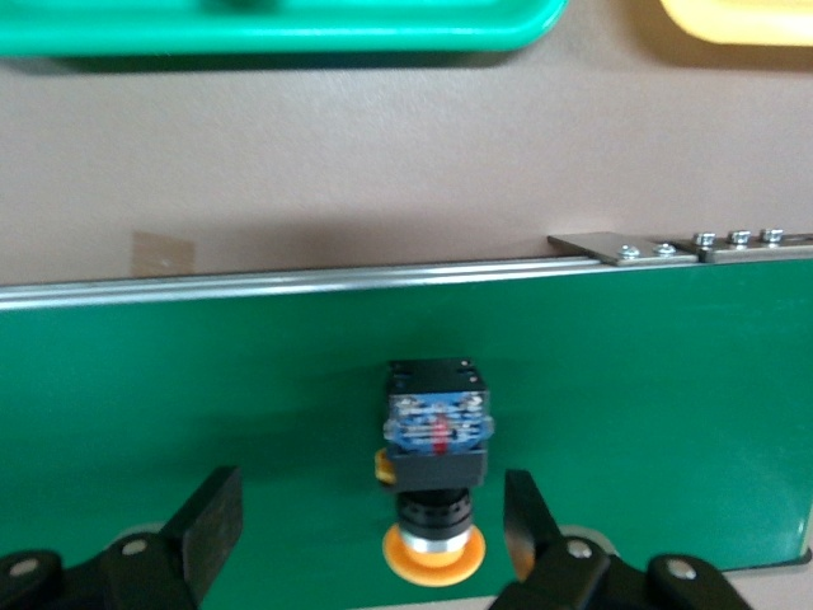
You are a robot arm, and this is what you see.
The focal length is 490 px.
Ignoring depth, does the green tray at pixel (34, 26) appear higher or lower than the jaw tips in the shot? higher
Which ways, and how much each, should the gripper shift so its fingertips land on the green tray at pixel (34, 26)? 13.1 centimetres to the left, 16.3 centimetres up, 4.1 centimetres forward
